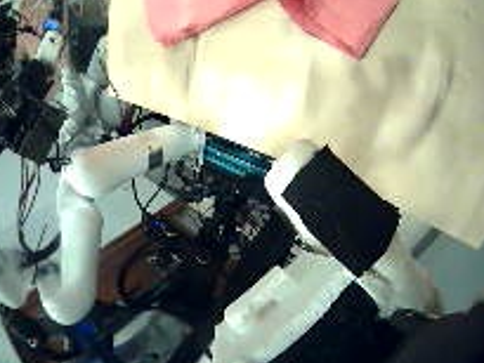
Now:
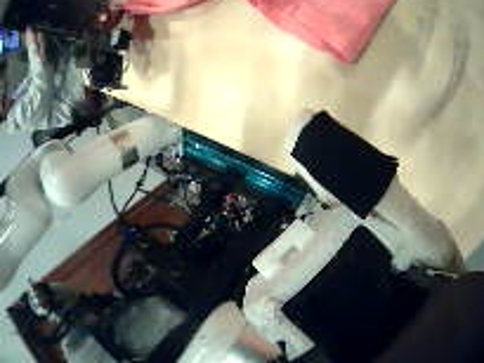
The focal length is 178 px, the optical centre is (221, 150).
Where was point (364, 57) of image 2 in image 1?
[370, 52]
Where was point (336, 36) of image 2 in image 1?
[347, 35]
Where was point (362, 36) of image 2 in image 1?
[368, 35]
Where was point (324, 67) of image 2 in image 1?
[339, 67]
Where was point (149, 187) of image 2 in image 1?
[158, 206]
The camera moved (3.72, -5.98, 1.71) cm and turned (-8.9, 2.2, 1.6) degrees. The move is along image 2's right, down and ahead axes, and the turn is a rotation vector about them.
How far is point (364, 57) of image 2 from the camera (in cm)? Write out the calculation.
Match in image 1: (370, 52)
Lens distortion: too large to triangulate
Depth: about 15.5 cm
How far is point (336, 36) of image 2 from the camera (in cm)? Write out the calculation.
Match in image 1: (347, 35)
Lens distortion: too large to triangulate
Depth: about 15.1 cm
